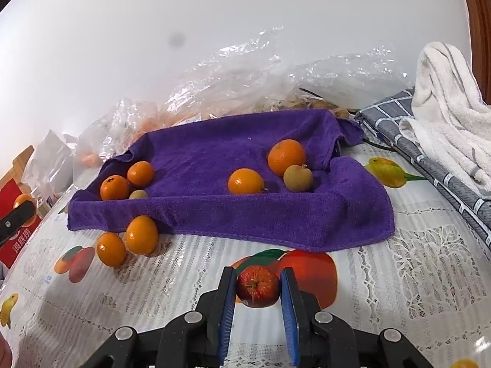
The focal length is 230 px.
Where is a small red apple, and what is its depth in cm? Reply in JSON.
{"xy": [258, 284], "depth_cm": 10.8}
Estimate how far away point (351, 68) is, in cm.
25.9
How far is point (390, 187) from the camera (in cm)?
20.5
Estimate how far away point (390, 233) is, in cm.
15.8
